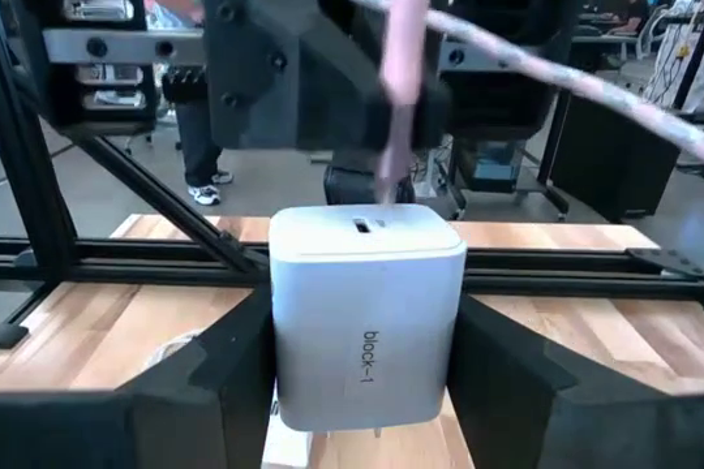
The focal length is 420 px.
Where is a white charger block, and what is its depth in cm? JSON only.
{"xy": [366, 259], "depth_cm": 8.0}
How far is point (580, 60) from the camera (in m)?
1.894
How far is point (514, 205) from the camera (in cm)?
227.1
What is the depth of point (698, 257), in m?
1.890
